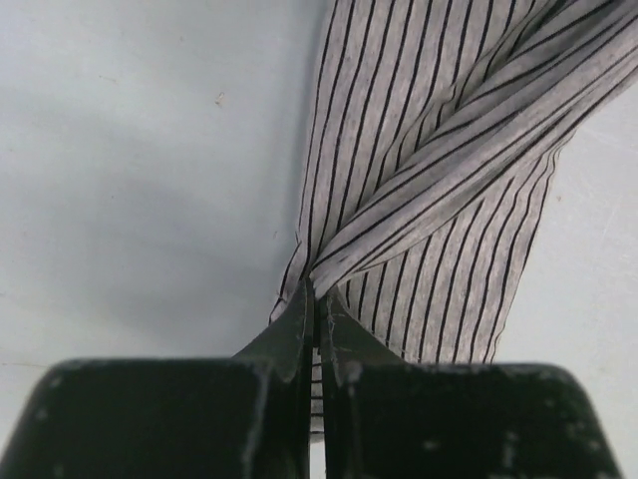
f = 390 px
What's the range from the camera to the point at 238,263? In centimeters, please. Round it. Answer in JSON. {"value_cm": 16}
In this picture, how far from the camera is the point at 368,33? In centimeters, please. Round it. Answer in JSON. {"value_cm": 14}
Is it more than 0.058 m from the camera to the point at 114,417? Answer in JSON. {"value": false}
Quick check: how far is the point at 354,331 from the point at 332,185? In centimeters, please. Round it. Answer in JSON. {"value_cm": 7}
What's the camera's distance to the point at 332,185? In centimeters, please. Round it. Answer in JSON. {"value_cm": 15}
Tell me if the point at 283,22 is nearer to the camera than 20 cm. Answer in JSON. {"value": true}
